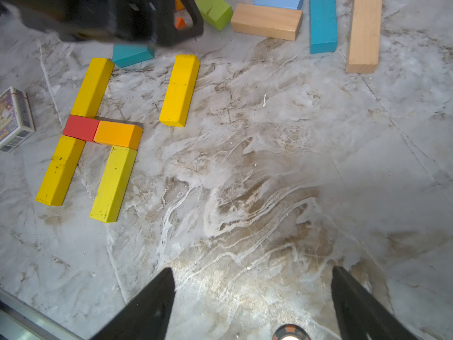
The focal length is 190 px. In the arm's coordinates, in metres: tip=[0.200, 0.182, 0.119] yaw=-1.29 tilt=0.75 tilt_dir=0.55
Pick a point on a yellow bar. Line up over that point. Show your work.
Yellow bar: at (115, 178)
Going straight down, the gripper lands at: (279, 249)
Offset right in the image ≈ -0.202 m
Offset up in the image ≈ 0.072 m
Image right, in the arm's axes = (cos(yaw), sin(yaw)) = (cos(-1.29), sin(-1.29)) = (0.277, -0.961)
Image up, in the arm's axes = (-sin(yaw), cos(yaw)) = (0.961, 0.277)
Move = offset right · image right + offset up · image up = -0.202 · (0.277, -0.961) + 0.072 · (0.961, 0.277) = (0.013, 0.214) m
Goal = tip + move = (0.200, 0.182) + (0.013, 0.214) = (0.213, 0.396) m
Distance to move = √(0.013² + 0.214²) = 0.214 m
Lined up before the move (within 0.02 m)? 0.214 ≥ 0.02, so no
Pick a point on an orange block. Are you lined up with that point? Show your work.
Orange block: at (113, 133)
Going straight down, the gripper lands at: (279, 249)
Offset right in the image ≈ -0.216 m
Offset up in the image ≈ 0.129 m
Image right, in the arm's axes = (cos(yaw), sin(yaw)) = (cos(-1.29), sin(-1.29)) = (0.277, -0.961)
Image up, in the arm's axes = (-sin(yaw), cos(yaw)) = (0.961, 0.277)
Move = offset right · image right + offset up · image up = -0.216 · (0.277, -0.961) + 0.129 · (0.961, 0.277) = (0.064, 0.243) m
Goal = tip + move = (0.200, 0.182) + (0.064, 0.243) = (0.264, 0.425) m
Distance to move = √(0.064² + 0.243²) = 0.251 m
Lined up (within 0.02 m)? 0.251 ≥ 0.02, so no
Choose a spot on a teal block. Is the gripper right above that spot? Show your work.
Teal block: at (128, 54)
Going straight down, the gripper lands at: (279, 249)
Offset right in the image ≈ -0.214 m
Offset up in the image ≈ 0.245 m
Image right, in the arm's axes = (cos(yaw), sin(yaw)) = (cos(-1.29), sin(-1.29)) = (0.277, -0.961)
Image up, in the arm's axes = (-sin(yaw), cos(yaw)) = (0.961, 0.277)
Move = offset right · image right + offset up · image up = -0.214 · (0.277, -0.961) + 0.245 · (0.961, 0.277) = (0.176, 0.274) m
Goal = tip + move = (0.200, 0.182) + (0.176, 0.274) = (0.376, 0.456) m
Distance to move = √(0.176² + 0.274²) = 0.326 m
Lined up (within 0.02 m)? 0.326 ≥ 0.02, so no
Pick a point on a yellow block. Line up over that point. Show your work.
Yellow block: at (53, 190)
Going straight down, the gripper lands at: (279, 249)
Offset right in the image ≈ -0.302 m
Offset up in the image ≈ 0.060 m
Image right, in the arm's axes = (cos(yaw), sin(yaw)) = (cos(-1.29), sin(-1.29)) = (0.277, -0.961)
Image up, in the arm's axes = (-sin(yaw), cos(yaw)) = (0.961, 0.277)
Move = offset right · image right + offset up · image up = -0.302 · (0.277, -0.961) + 0.060 · (0.961, 0.277) = (-0.026, 0.307) m
Goal = tip + move = (0.200, 0.182) + (-0.026, 0.307) = (0.174, 0.489) m
Distance to move = √((-0.026)² + 0.307²) = 0.308 m
Lined up before the move (within 0.02 m)? 0.308 ≥ 0.02, so no
